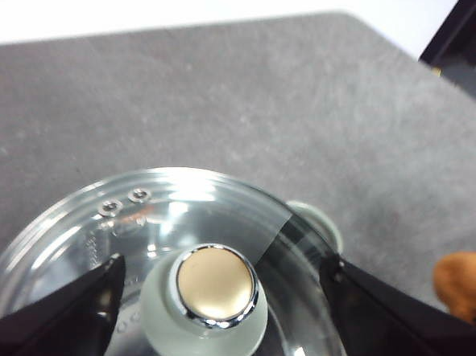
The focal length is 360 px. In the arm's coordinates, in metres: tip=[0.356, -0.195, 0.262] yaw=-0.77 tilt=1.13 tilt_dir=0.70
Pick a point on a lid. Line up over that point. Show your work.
Lid: at (155, 217)
Going straight down, the gripper lands at: (200, 326)
Gap right in the image ~ -0.030 m
Gap up in the image ~ 0.106 m
Image right, in the arm's axes = (cos(yaw), sin(yaw)) = (cos(-0.77), sin(-0.77)) = (0.718, -0.696)
Image up, in the arm's axes = (-sin(yaw), cos(yaw)) = (0.696, 0.718)
Move = gap right * image right + gap up * image up = -0.030 * (0.718, -0.696) + 0.106 * (0.696, 0.718) = (0.052, 0.097) m
Target = tip + move = (0.356, -0.195) + (0.052, 0.097) = (0.408, -0.098) m
Distance to move = sqrt(0.052**2 + 0.097**2) = 0.110 m
Lined up to begin with (within 0.02 m)? 0.110 >= 0.02, so no
